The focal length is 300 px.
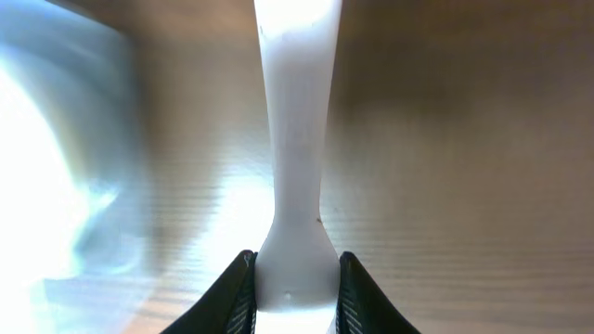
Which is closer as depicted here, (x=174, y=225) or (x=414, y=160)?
(x=414, y=160)

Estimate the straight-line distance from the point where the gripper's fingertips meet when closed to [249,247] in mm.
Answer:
108

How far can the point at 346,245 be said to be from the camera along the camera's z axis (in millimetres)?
188

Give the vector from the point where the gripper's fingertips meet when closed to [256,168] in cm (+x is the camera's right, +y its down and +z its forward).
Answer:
(-2.3, -3.3, 8.7)

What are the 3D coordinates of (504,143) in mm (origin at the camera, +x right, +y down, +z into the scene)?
(114, -12, 162)

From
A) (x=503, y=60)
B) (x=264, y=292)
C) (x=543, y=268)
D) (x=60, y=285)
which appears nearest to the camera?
(x=264, y=292)

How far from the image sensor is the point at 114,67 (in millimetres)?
176

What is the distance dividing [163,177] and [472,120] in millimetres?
184

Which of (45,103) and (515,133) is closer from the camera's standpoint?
(515,133)

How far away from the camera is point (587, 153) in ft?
0.520

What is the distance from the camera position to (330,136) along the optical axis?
172mm

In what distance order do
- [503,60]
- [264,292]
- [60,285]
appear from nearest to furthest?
[264,292] → [503,60] → [60,285]

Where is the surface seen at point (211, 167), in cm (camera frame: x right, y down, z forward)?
(-5.1, 0.1, 18.6)

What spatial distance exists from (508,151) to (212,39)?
174mm

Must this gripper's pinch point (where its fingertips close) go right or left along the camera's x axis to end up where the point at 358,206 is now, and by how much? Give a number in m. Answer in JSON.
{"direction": "right", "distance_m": 0.039}

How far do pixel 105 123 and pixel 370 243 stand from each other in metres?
0.181

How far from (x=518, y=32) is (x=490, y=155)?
6.3 cm

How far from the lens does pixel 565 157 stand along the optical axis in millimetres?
160

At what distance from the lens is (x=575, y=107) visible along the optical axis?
154 mm

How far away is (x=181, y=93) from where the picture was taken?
176 mm

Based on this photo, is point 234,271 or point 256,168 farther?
point 256,168

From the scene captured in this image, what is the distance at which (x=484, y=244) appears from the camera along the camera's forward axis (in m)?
0.177

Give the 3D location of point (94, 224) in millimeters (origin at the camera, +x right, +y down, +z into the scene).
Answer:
(-138, 41, 205)

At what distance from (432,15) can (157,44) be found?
149 millimetres

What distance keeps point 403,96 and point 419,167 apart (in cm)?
4.1

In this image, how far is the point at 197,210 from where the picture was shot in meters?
0.194

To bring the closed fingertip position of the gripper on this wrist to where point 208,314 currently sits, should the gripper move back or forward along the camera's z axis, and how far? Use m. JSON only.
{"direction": "back", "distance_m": 0.038}
